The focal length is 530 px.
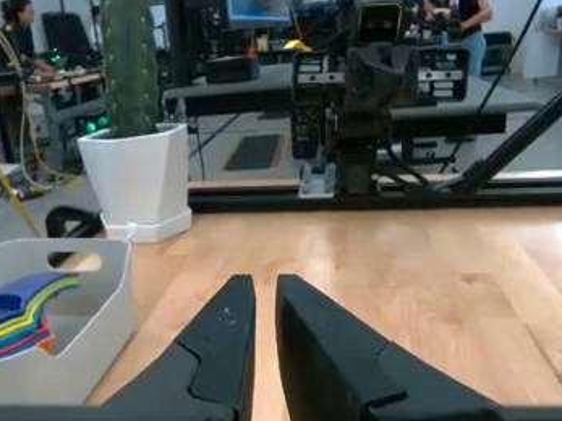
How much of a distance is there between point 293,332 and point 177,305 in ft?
1.424

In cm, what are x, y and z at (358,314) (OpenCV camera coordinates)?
(6.7, 9.3, 47.9)

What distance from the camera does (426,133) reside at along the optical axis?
1.109 m

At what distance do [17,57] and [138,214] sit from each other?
167.70 inches

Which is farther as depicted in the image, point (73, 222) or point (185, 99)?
point (185, 99)

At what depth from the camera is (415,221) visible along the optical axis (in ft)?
2.287

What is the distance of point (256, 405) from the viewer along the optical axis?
0.365 meters

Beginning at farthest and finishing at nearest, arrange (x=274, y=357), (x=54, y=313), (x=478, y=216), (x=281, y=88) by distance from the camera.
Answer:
(x=281, y=88), (x=478, y=216), (x=54, y=313), (x=274, y=357)

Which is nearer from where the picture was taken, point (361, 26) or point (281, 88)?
point (361, 26)

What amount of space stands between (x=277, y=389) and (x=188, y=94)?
0.890 meters

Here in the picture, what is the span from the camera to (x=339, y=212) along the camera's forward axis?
29.13 inches

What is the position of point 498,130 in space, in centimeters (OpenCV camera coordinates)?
(43.1, -16.1, 111.4)

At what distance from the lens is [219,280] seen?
555 mm

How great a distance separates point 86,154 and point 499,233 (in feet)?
1.672

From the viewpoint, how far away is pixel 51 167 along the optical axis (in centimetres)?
437.9

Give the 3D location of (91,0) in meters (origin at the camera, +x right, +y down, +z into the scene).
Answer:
(-2.009, -2.221, 5.361)

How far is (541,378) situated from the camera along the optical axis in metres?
0.387

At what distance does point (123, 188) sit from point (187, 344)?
0.603m

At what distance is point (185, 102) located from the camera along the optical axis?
1.174m

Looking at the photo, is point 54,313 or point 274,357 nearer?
point 274,357

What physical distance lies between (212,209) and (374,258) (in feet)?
0.909

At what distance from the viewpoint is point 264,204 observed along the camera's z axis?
764 mm

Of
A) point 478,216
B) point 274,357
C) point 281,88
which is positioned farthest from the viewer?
point 281,88
